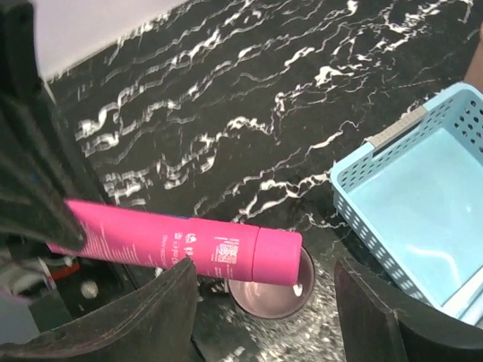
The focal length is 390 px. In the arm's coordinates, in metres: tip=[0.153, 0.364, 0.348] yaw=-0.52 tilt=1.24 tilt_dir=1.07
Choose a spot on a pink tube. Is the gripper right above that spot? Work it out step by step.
Pink tube: pixel (245, 253)
Spot straight below the gripper: (260, 281)
Offset right in the picture ~ -0.007 m
Offset up in the picture ~ 0.012 m
Picture right, in the arm's axes = (cos(yaw), sin(yaw)) = (cos(-0.52), sin(-0.52)) = (0.868, -0.497)
Picture up, in the arm's axes = (-sin(yaw), cos(yaw)) = (0.497, 0.868)
Move = offset right * picture right + offset up * picture up = -0.007 * (0.868, -0.497) + 0.012 * (0.497, 0.868) = (0.000, 0.014) m
New position = tip + move = (0.153, 0.364) + (0.000, 0.014) = (0.153, 0.378) m
Distance to move = sqrt(0.000**2 + 0.014**2) = 0.014 m
Lined up (within 0.02 m)? 0.014 < 0.02, so yes
